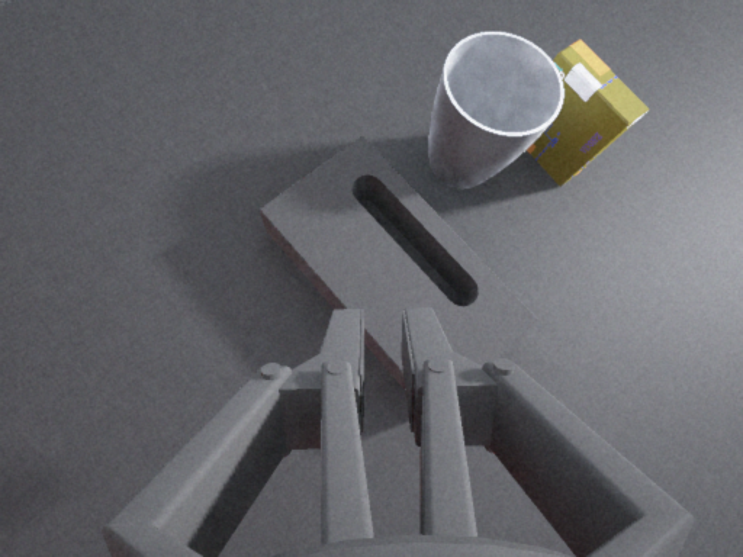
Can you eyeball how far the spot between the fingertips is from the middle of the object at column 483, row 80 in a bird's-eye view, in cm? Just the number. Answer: 11.8
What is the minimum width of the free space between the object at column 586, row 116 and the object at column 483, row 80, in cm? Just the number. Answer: 1.1
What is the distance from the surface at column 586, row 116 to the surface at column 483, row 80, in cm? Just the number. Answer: 5.0
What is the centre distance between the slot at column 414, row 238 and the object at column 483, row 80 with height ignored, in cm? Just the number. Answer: 6.4
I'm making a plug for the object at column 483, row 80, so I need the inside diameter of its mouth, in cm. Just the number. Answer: 4.8
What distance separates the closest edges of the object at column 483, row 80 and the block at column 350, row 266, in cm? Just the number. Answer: 2.2
